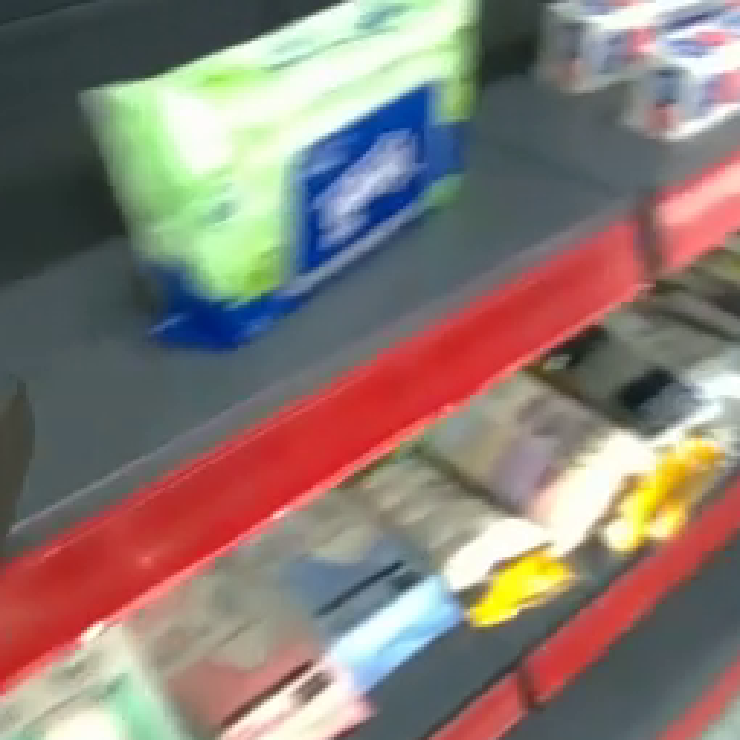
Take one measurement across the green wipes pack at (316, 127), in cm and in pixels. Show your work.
Real size ≈ 9.7 cm
Endpoints: (276, 30), (368, 250)
Size in pixels = √((368 - 276)² + (250 - 30)²) = 238 px
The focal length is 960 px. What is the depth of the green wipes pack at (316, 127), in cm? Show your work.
Distance from the camera = focal length · real size / size in pixels = 960 · 9.7 / 238 = 39.1 cm
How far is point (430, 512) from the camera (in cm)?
84.6
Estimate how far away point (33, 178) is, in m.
0.536
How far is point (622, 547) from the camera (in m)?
0.856
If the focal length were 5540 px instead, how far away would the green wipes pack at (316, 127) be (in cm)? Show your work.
Distance from the camera = focal length · real size / size in pixels = 5540 · 9.7 / 238 = 225.8 cm
